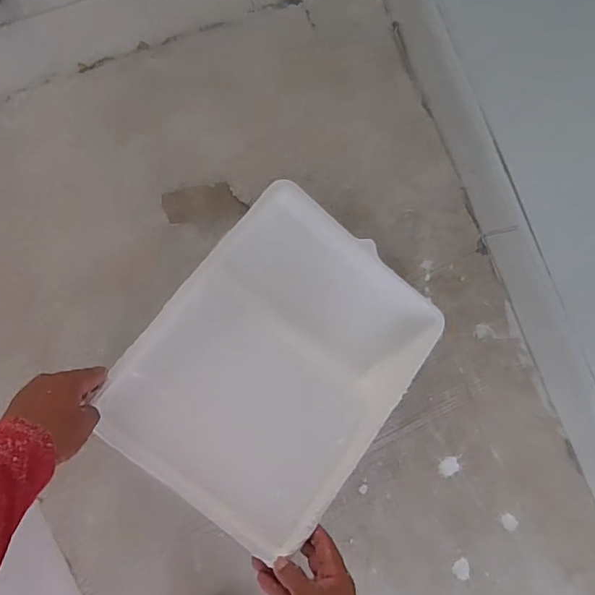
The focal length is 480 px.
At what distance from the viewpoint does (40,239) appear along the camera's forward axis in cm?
58.6

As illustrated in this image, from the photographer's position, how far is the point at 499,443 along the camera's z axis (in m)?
0.711

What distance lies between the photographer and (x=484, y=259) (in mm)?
701

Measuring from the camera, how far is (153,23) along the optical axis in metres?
0.620

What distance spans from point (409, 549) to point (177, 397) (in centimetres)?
40.0

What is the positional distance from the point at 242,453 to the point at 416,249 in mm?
371

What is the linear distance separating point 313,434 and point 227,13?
1.861 ft

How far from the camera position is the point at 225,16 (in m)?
0.637

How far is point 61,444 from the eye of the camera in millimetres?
421

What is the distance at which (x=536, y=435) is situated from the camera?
72.0 centimetres

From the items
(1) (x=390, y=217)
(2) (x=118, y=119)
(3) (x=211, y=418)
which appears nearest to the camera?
(3) (x=211, y=418)

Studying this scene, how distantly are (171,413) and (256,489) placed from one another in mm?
129

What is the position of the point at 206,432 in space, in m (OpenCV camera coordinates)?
(-0.103, 0.152, 0.536)

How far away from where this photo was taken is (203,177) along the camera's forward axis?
626 mm

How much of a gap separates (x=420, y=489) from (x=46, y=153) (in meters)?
0.675

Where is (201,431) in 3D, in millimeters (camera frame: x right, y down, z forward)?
(-109, 151, 534)

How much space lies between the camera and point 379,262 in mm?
594

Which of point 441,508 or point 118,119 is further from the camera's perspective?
point 441,508

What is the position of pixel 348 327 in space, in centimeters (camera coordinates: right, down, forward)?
(6.1, 3.6, 58.9)

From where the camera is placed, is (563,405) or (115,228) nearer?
(115,228)

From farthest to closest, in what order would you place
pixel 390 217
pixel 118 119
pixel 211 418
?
pixel 390 217
pixel 118 119
pixel 211 418

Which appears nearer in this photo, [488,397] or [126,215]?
[126,215]

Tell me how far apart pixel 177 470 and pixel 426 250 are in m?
0.445
